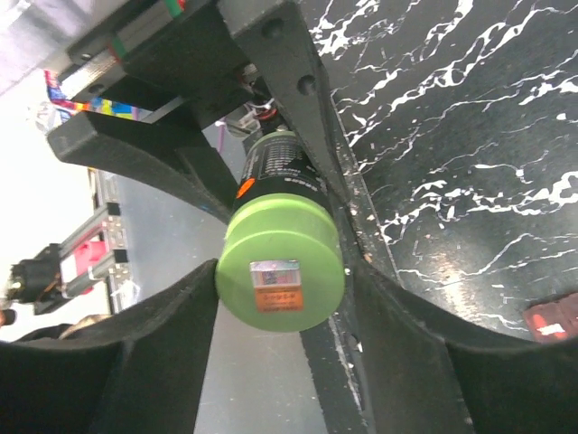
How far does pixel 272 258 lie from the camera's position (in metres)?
0.127

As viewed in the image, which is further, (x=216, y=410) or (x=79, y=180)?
(x=79, y=180)

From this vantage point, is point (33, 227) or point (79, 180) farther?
point (79, 180)

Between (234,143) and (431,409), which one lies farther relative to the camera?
(234,143)

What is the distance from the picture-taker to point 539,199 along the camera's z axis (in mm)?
322

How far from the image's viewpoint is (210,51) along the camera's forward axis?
0.437 ft

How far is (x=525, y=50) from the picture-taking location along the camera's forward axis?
33.5cm

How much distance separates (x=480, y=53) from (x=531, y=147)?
11.1 centimetres

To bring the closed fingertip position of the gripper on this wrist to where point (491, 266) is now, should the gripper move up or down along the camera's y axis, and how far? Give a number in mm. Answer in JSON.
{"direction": "down", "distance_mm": 25}

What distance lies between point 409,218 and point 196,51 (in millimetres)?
318

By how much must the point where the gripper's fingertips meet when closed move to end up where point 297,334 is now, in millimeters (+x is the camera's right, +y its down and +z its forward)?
(12, 133, 323)

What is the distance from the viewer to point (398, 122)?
40.7cm

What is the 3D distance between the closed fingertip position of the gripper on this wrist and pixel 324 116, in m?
0.068

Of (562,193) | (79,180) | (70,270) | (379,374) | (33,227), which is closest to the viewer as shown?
(379,374)

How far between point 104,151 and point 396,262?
1.101 feet

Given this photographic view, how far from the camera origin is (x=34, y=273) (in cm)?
85.4

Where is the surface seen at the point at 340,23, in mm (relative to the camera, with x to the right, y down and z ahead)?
(68, -258, 461)

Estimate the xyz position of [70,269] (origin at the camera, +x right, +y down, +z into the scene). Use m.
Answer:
(-0.543, 0.122, 0.872)

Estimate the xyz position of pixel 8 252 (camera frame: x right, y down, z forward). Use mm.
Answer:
(-1513, 173, 1885)

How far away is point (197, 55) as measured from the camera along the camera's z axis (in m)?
0.132

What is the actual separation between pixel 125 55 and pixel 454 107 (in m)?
0.349

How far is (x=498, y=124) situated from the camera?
34.5 centimetres

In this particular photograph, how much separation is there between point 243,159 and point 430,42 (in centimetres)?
29.9

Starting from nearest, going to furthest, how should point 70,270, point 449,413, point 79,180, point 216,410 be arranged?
point 449,413, point 216,410, point 70,270, point 79,180

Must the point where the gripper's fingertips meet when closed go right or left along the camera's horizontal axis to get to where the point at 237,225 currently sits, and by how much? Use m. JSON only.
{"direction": "left", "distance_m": 0.019}

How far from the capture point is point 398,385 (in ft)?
0.277

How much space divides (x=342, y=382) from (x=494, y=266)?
221mm
